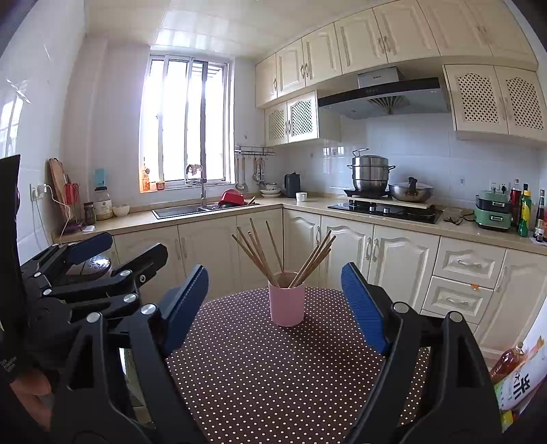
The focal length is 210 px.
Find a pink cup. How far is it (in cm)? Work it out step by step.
Location: (285, 301)
Edges: (269, 299), (304, 299)
Apparent size = 304 - 269 = 35 px
Physical size ≈ 7.3 cm
Depth = focal length * physical size / apparent size = 210 * 7.3 / 35 = 43.8 cm
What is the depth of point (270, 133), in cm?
210.3
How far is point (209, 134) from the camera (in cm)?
189.8
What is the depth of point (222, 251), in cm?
138.9
